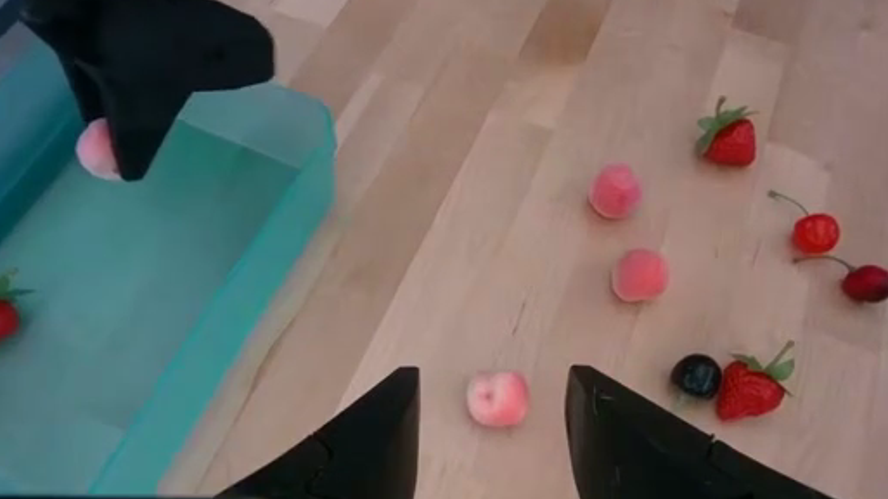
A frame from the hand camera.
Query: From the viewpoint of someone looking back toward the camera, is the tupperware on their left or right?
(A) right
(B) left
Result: A
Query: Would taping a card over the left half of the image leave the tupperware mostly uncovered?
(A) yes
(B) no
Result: B
